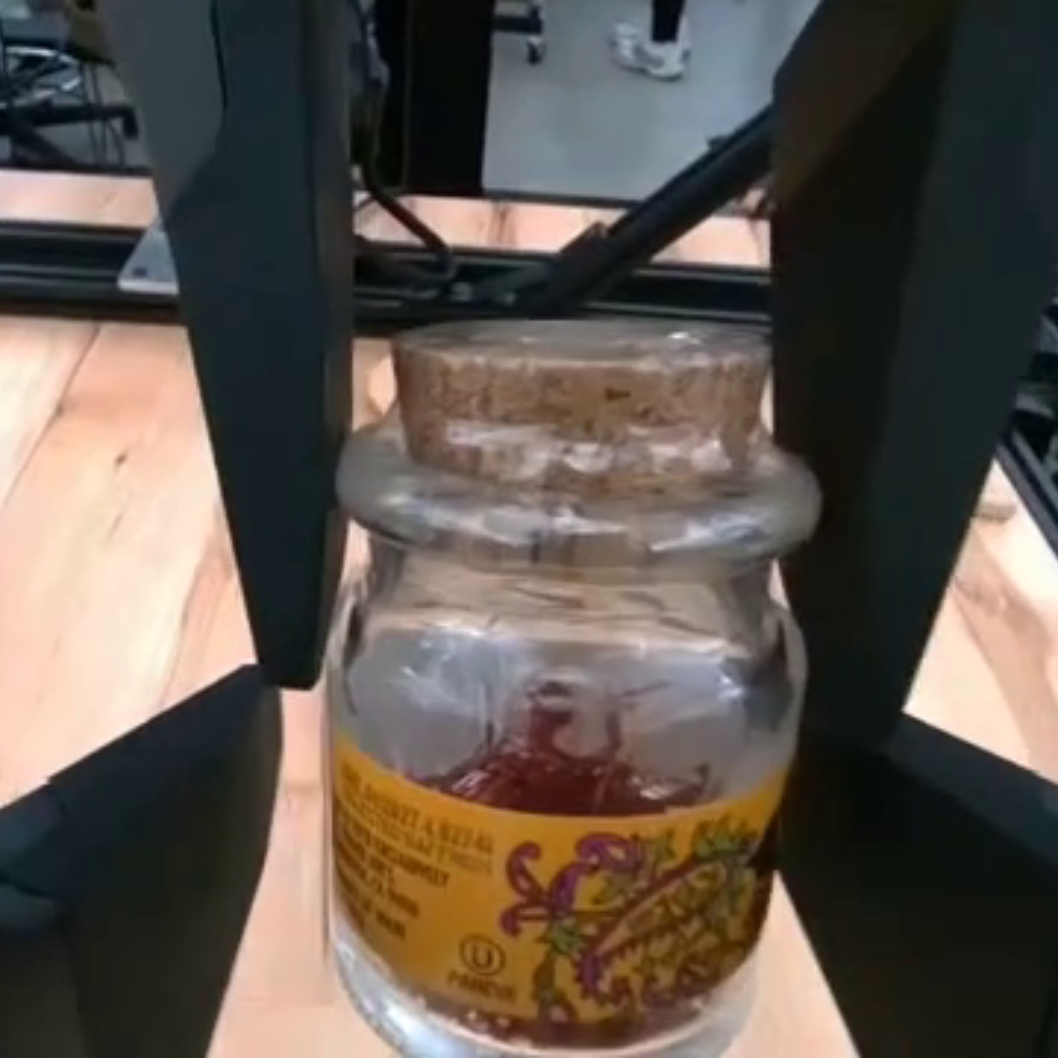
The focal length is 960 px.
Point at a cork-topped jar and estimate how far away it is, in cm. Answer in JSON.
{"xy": [562, 680], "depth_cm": 6.7}
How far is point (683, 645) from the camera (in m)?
0.067
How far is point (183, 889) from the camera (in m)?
0.077
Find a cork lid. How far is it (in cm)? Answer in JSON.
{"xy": [568, 451], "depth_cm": 6.7}
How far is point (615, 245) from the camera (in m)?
0.476
